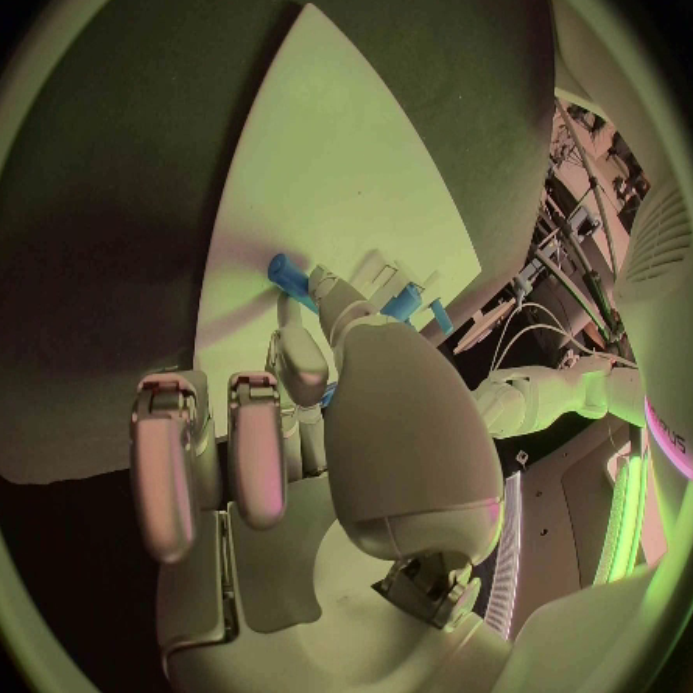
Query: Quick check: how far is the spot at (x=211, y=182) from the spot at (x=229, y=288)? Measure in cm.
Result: 5.1 cm
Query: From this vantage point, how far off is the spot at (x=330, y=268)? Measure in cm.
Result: 14.2 cm
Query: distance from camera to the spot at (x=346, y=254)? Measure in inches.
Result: 5.5 in
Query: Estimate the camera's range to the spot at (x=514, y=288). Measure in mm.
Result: 1176 mm
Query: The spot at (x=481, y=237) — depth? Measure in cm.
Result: 23.2 cm
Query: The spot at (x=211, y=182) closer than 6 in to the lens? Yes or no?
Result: Yes
